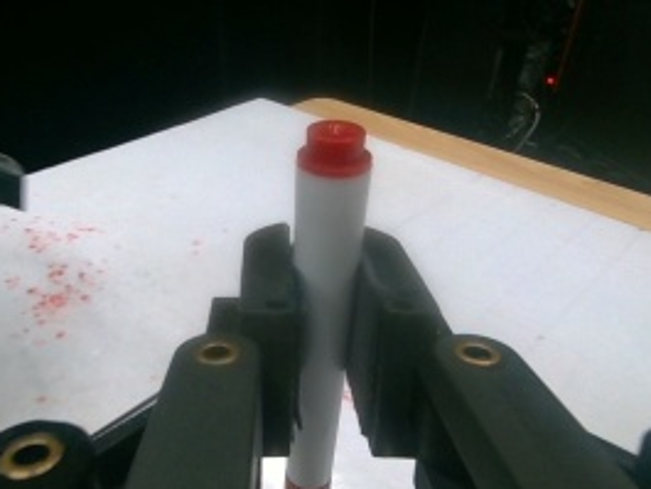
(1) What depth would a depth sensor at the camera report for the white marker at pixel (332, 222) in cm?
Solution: 8.4 centimetres.
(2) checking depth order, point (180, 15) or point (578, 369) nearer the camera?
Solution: Point (578, 369).
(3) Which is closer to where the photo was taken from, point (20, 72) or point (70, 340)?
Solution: Point (70, 340).
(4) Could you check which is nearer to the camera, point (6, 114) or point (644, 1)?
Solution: Point (6, 114).
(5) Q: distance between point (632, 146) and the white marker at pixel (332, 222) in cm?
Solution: 185.3 centimetres.
